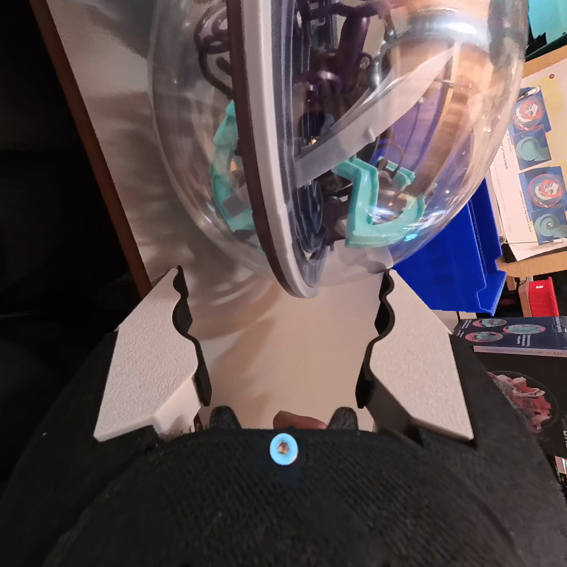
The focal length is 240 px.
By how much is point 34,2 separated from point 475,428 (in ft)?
0.87

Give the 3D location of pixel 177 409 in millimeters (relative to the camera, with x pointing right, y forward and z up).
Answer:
(-29, 64, -34)

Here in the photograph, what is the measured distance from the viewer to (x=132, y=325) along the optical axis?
0.09 metres

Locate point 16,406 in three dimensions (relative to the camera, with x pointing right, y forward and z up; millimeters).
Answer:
(-162, 144, -75)

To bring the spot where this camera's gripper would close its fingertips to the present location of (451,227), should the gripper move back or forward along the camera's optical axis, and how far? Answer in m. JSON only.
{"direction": "forward", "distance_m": 0.126}

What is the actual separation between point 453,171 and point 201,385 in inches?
4.43

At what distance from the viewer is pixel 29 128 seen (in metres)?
0.15

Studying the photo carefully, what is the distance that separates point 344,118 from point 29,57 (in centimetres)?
22.3

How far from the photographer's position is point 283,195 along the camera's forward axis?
2.61 inches

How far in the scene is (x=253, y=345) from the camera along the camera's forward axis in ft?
0.58

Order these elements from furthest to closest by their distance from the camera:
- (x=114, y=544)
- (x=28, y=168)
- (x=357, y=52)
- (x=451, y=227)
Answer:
(x=451, y=227), (x=28, y=168), (x=357, y=52), (x=114, y=544)

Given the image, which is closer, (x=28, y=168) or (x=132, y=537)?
(x=132, y=537)

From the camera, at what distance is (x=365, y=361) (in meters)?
0.07

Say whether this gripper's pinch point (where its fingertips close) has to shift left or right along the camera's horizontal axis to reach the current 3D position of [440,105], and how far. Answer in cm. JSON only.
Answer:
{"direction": "right", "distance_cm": 4.7}

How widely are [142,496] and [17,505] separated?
2.5 cm

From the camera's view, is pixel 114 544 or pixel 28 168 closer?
pixel 114 544

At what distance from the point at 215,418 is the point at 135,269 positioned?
11.7 cm

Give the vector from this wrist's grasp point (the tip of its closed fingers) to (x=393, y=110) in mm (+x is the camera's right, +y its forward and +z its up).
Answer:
(32, -85, 35)

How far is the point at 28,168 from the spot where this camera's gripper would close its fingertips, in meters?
0.18

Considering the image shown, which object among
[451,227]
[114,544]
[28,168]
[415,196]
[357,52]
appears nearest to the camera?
[114,544]

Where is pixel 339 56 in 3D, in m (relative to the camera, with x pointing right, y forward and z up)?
(0.015, 0.066, 0.063)

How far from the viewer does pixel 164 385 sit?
2.59 inches

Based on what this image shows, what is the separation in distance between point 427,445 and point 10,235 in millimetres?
243

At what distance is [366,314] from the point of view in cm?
28.6

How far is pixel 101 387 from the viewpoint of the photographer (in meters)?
0.07

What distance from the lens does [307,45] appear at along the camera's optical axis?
6.4 cm

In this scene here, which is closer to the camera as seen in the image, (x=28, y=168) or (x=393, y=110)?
(x=393, y=110)
